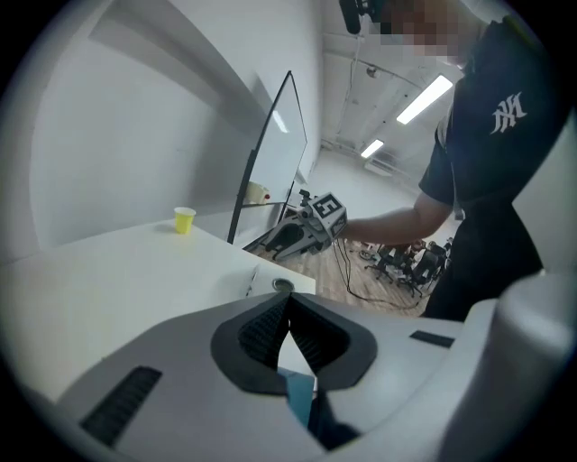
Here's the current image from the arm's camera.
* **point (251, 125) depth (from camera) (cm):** 94.4
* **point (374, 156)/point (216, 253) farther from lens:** point (374, 156)
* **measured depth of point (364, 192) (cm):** 456.5
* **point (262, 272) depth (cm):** 38.0
